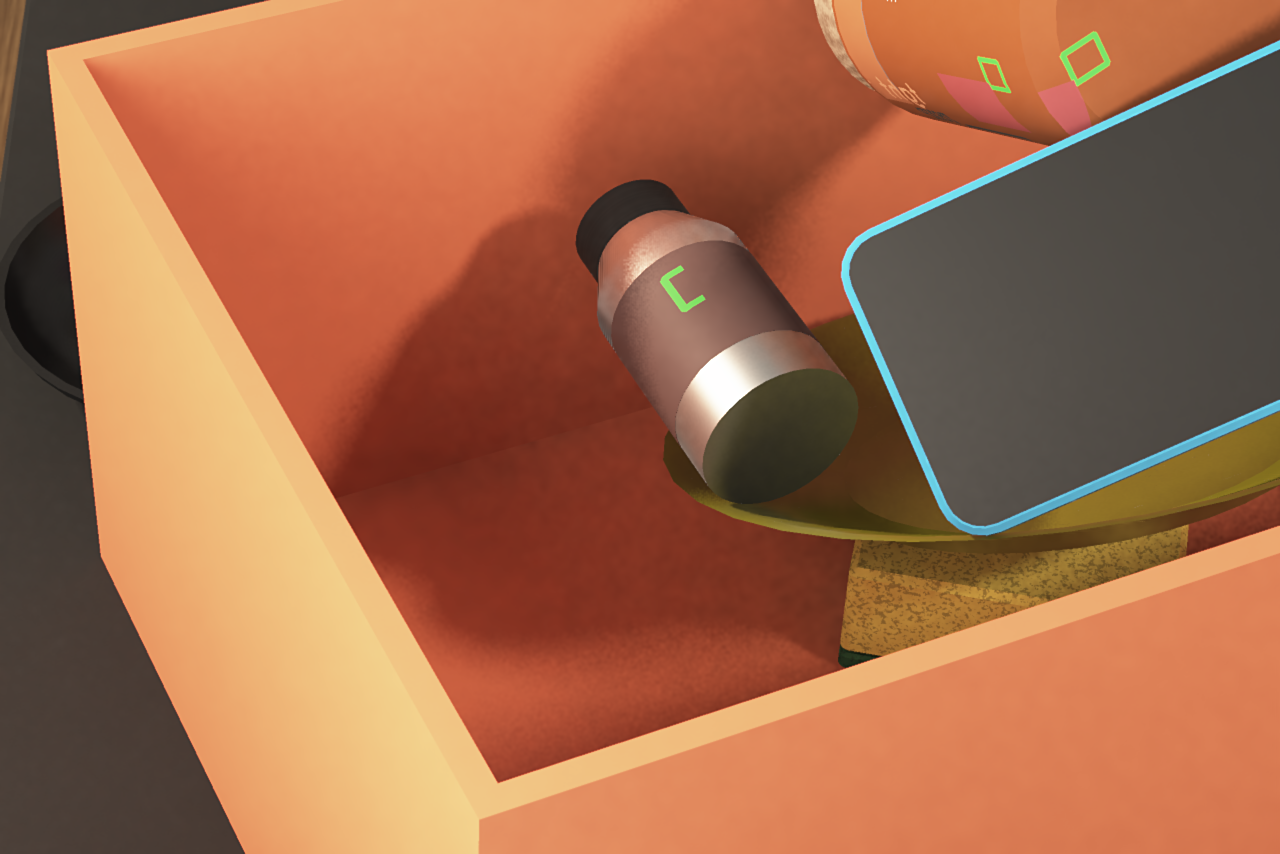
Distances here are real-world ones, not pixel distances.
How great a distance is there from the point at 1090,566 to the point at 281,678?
233 mm

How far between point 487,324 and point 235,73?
124mm

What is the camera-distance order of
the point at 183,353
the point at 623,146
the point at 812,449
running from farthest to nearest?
the point at 623,146 → the point at 812,449 → the point at 183,353

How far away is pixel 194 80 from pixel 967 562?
23.5 cm

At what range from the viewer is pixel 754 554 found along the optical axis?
2.775 feet

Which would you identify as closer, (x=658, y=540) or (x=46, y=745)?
(x=46, y=745)

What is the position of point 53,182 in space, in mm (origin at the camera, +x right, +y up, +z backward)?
(-186, 77, -960)

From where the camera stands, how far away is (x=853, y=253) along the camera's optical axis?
2.270ft

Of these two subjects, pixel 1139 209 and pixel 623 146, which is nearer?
pixel 1139 209

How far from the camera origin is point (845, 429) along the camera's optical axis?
74.6 centimetres

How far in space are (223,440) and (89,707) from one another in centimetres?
16.1

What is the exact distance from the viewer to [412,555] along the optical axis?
2.755ft

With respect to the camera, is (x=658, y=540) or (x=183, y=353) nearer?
(x=183, y=353)

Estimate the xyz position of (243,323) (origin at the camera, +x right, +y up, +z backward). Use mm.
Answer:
(-104, 27, -798)

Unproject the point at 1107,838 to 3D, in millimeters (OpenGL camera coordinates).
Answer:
(101, -89, -657)

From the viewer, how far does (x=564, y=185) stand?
817mm

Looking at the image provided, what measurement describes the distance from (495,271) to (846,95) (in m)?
0.110

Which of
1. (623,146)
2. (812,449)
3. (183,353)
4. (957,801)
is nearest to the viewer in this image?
(957,801)

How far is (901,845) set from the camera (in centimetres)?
62.2

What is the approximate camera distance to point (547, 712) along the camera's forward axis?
2.621ft

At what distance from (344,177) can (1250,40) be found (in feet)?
0.766

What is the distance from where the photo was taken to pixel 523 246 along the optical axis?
32.49 inches

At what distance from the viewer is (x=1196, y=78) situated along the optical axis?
696 mm
